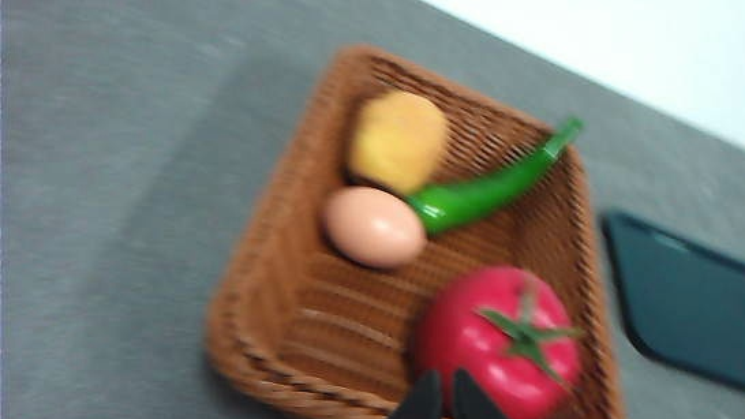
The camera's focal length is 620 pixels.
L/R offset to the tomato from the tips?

Approximately 2.3 centimetres to the right.

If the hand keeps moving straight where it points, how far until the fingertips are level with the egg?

21.9 centimetres.

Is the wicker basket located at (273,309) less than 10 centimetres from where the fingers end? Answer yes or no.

No.

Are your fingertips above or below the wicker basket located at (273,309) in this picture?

The fingertips appear below the wicker basket located at (273,309) in the picture.

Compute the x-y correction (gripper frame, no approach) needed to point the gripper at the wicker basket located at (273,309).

To center the wicker basket located at (273,309) on the tool axis, the gripper moves 8.4 centimetres to the left and 6.5 centimetres down.

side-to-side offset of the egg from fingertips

4.2 centimetres to the left to line up with the egg.

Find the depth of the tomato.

Approximately 28.4 centimetres.

